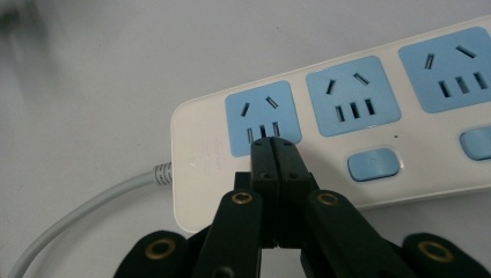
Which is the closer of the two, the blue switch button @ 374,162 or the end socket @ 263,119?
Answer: The blue switch button is closer.
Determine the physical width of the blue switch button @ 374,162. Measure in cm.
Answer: Somewhere near 1.1 centimetres.
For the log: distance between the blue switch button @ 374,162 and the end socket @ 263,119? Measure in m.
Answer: I'd say 0.052 metres.
